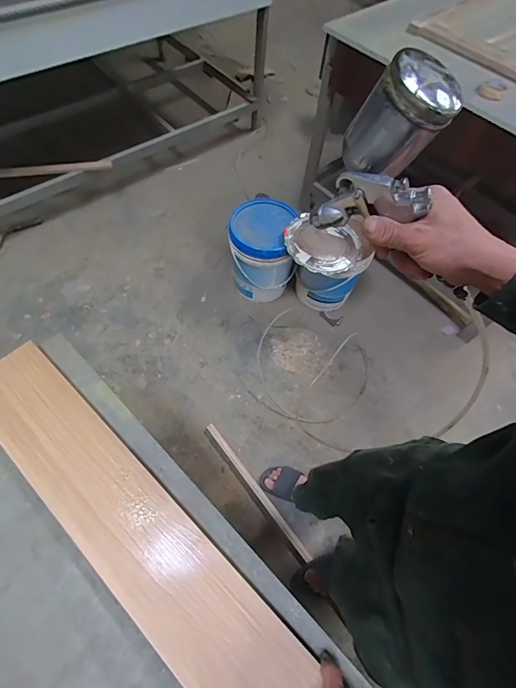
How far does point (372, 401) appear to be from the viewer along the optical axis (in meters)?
1.530

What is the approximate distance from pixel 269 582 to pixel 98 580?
0.268 m

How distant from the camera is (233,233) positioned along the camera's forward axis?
4.905 feet

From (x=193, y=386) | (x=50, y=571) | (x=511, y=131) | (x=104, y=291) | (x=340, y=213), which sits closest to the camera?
(x=340, y=213)

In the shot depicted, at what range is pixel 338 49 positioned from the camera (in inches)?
54.52

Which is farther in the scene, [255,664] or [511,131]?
[511,131]

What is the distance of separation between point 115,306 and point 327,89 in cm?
137.7

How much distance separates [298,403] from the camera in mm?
1518

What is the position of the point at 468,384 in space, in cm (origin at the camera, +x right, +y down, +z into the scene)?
(93.8, 18.0, 157.1)

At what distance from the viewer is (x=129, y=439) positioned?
64.8cm

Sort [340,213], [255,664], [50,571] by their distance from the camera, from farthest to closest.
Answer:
[50,571] > [255,664] > [340,213]

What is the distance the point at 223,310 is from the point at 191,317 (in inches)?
6.32

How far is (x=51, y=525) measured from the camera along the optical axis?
57.4cm

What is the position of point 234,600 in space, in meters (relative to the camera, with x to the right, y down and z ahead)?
(-0.035, 0.382, 0.527)

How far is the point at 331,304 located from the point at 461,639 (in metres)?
1.503

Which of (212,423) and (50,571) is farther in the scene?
(212,423)

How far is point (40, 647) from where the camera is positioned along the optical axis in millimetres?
507

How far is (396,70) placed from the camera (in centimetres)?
30.8

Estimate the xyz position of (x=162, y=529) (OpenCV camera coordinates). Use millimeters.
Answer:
(-151, 295, 562)

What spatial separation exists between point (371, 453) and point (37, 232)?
77.70 inches

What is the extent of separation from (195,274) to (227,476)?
1014 millimetres

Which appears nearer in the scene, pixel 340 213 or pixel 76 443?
pixel 340 213

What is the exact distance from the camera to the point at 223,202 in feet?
6.675
